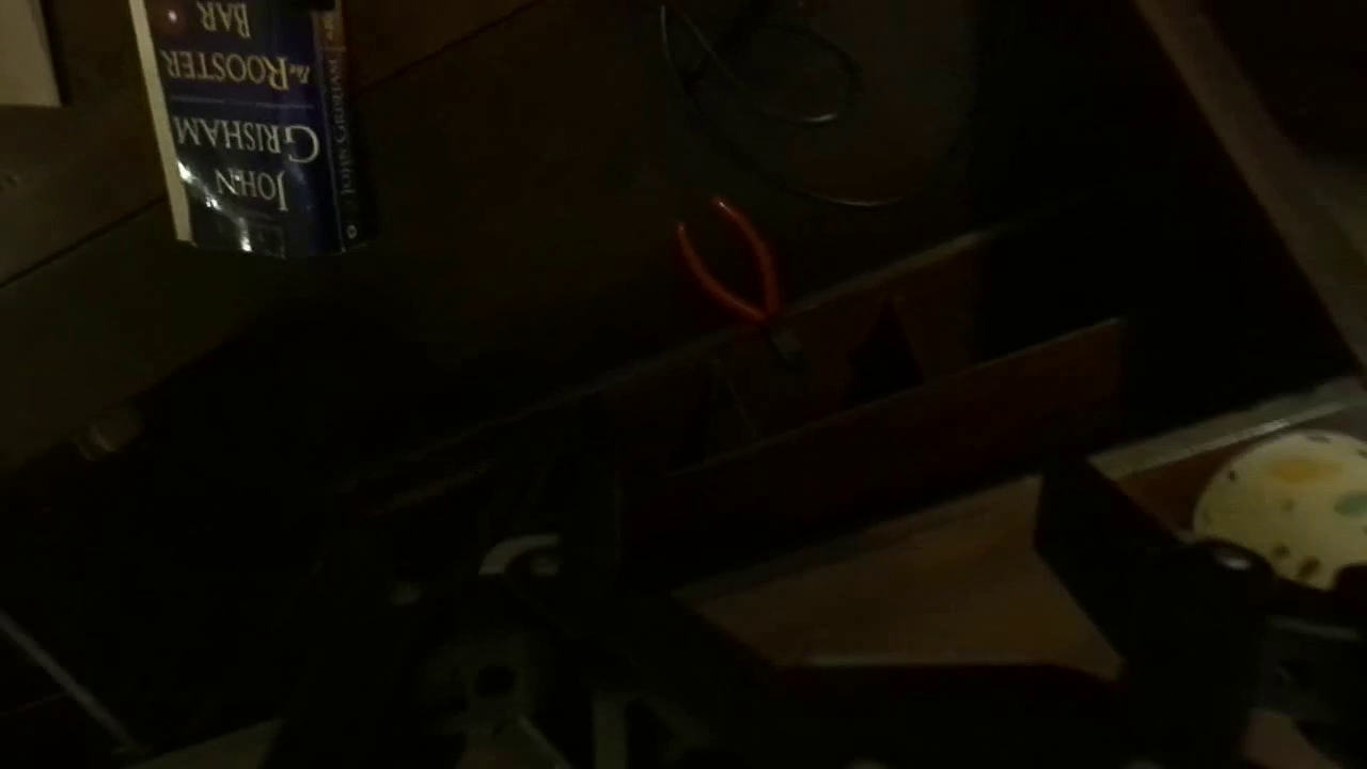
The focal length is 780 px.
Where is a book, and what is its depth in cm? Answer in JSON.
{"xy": [244, 60], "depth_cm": 42.7}
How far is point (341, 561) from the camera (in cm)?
57.6
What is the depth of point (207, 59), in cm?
43.2
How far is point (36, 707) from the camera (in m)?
0.52
